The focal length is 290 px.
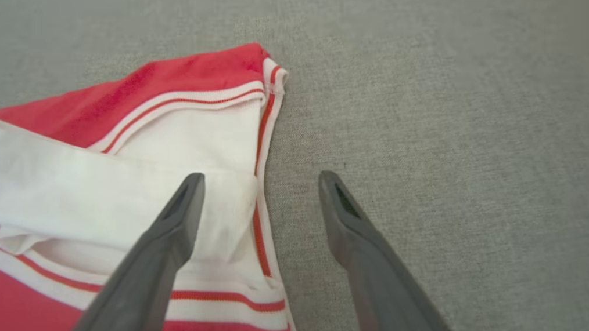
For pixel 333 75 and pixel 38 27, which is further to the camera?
pixel 38 27

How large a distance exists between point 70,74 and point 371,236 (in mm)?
224

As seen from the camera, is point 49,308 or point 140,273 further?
point 49,308

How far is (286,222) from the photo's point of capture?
0.136 meters

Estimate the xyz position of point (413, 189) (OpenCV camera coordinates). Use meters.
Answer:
(0.057, 0.011, 0.140)

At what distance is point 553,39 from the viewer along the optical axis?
185mm

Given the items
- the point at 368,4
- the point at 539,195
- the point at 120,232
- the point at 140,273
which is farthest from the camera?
the point at 368,4

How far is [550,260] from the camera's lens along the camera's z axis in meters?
0.126

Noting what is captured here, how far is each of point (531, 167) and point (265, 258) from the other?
135mm

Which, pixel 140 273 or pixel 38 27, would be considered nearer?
pixel 140 273

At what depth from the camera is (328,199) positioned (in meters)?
0.098

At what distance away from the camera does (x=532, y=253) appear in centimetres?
12.7

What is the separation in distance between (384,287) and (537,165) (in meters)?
0.125

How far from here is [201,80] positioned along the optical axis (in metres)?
0.155

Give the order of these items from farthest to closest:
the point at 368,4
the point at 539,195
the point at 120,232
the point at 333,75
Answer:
the point at 368,4 > the point at 333,75 > the point at 539,195 > the point at 120,232

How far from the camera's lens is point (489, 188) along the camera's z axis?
0.140m

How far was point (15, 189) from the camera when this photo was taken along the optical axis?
0.111 meters

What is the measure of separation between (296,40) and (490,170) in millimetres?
133

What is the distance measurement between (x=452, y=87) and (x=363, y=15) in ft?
0.253

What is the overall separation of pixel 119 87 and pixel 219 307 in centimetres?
13.1

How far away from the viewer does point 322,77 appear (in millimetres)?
171

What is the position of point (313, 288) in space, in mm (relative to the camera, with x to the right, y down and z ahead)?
(8, 54, 124)

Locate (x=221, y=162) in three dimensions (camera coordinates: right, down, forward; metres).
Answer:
(-0.035, -0.002, 0.133)
